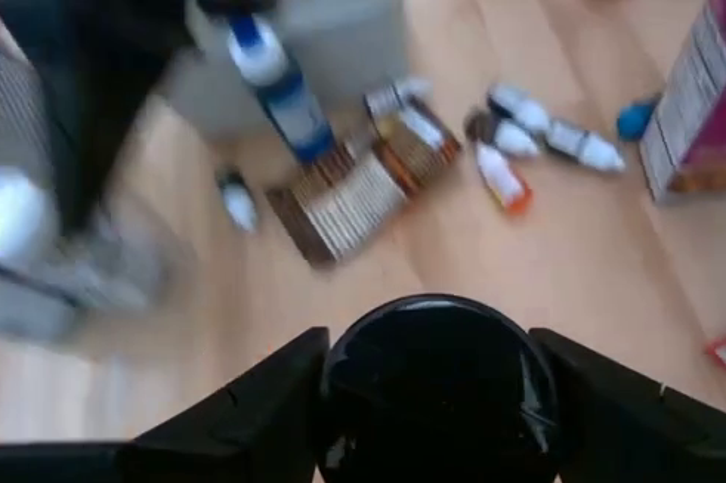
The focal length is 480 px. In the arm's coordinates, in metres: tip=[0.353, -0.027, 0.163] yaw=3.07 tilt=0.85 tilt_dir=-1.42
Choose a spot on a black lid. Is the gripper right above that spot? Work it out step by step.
Black lid: pixel (354, 399)
Going straight down, the gripper lands at: (431, 353)
Error right in the image ≈ -0.010 m
Error up in the image ≈ -0.016 m
Image right, in the arm's axes = (cos(yaw), sin(yaw)) = (cos(3.07), sin(3.07)) = (-0.997, 0.072)
Image up, in the arm's axes = (-sin(yaw), cos(yaw)) = (-0.072, -0.997)
Move = error right × image right + error up × image up = -0.010 × (-0.997, 0.072) + (-0.016) × (-0.072, -0.997) = (0.011, 0.015) m
New position = tip + move = (0.353, -0.027) + (0.011, 0.015) = (0.364, -0.012) m
Length of the move = √(0.011² + 0.015²) = 0.019 m
Lined up (within 0.02 m)? 0.019 < 0.02, so yes
